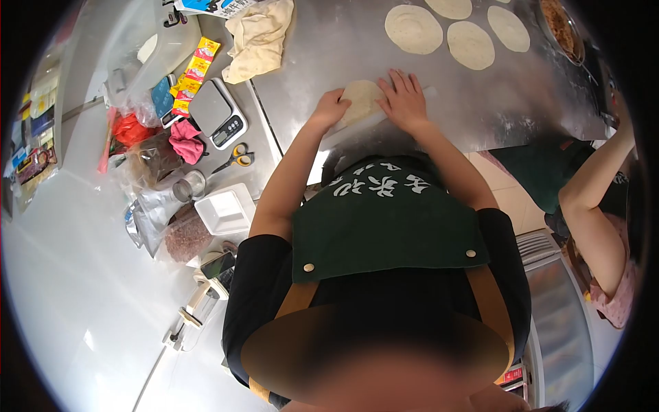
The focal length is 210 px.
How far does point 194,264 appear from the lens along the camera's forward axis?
78.0 cm

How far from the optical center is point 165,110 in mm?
506

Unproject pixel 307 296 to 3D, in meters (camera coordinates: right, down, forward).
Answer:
(-0.015, 0.090, 0.217)

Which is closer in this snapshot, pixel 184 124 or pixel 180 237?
pixel 184 124

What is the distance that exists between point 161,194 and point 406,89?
31.59 inches

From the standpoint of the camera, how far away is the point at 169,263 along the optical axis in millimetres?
686

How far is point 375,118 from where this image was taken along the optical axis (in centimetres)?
45.4

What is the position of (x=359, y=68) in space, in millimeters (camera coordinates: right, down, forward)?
(86, -335, 395)

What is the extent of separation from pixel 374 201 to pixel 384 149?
0.884 ft

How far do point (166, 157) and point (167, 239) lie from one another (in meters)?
0.315

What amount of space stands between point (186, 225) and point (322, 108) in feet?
2.014

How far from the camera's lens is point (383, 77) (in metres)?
0.391

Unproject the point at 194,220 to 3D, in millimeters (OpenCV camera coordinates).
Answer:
(-483, 24, 689)

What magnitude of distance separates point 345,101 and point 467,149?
0.336 metres

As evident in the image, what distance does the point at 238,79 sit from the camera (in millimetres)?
435

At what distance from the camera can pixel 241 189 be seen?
62.3 cm

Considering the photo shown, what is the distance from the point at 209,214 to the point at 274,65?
573mm

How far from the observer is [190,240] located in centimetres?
65.8

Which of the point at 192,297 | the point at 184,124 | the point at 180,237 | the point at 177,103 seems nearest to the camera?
the point at 177,103

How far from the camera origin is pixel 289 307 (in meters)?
0.213

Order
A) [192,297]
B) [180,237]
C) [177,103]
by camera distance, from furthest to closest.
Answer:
1. [192,297]
2. [180,237]
3. [177,103]
